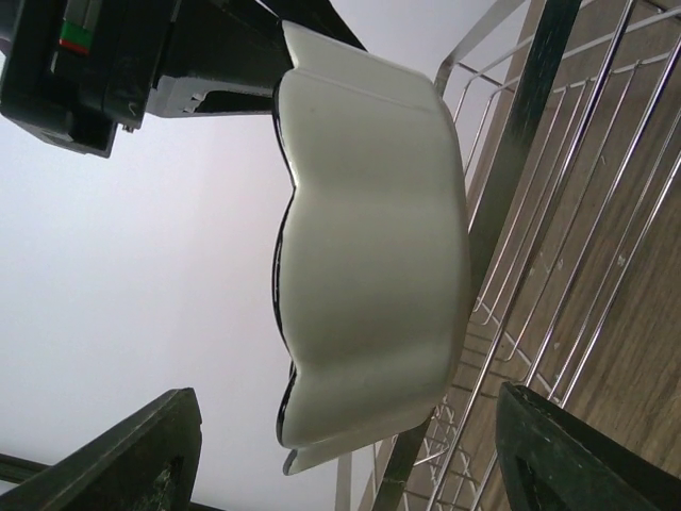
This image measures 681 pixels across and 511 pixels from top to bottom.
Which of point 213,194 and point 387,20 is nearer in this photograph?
point 387,20

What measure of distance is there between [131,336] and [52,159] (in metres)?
0.30

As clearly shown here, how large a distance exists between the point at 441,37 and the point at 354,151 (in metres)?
0.59

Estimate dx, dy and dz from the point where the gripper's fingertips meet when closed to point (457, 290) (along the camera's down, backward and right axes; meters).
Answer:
(-0.028, 0.000, 0.025)

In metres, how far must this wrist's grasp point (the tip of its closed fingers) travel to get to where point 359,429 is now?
0.01

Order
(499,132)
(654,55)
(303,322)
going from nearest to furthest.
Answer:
(303,322)
(654,55)
(499,132)

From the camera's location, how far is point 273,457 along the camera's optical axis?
75.9 centimetres

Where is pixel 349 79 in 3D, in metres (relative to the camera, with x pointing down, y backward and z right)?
(-0.043, -0.099, 0.001)

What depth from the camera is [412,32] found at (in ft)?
1.91

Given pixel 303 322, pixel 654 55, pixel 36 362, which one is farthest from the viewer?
pixel 36 362

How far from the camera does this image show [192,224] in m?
0.65

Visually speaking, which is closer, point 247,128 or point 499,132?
point 499,132

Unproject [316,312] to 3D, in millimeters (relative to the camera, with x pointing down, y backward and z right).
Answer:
(11, -83, -6)

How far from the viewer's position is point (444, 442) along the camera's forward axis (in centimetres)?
45.0

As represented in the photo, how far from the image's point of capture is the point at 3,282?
2.226ft

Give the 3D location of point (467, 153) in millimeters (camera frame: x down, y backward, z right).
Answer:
(-158, -624, 184)

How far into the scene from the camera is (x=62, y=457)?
76.3 cm

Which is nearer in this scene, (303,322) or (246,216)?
(303,322)

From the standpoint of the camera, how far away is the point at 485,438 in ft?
1.19

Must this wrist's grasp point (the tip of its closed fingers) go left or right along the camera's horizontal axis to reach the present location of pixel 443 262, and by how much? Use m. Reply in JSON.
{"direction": "right", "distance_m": 0.021}

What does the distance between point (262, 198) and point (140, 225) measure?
198mm

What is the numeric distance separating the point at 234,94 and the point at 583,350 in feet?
0.83

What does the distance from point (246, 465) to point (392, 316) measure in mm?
792

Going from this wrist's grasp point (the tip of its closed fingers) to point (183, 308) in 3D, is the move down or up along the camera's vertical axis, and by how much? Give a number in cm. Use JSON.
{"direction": "down", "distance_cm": 4.6}

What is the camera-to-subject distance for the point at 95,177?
633 millimetres

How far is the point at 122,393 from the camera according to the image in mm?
728

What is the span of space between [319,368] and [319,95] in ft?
0.19
